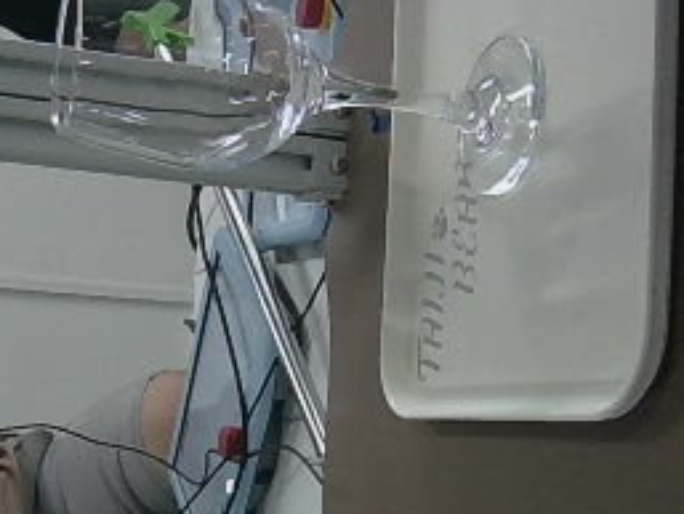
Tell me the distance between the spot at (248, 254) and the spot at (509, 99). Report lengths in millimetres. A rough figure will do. 547
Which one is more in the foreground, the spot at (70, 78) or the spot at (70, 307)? spot at (70, 78)
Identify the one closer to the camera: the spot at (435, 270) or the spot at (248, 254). spot at (435, 270)
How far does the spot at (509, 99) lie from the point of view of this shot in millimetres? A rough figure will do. 558
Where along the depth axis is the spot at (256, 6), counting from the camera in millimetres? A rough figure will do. 501
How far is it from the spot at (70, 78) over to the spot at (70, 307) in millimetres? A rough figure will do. 2120
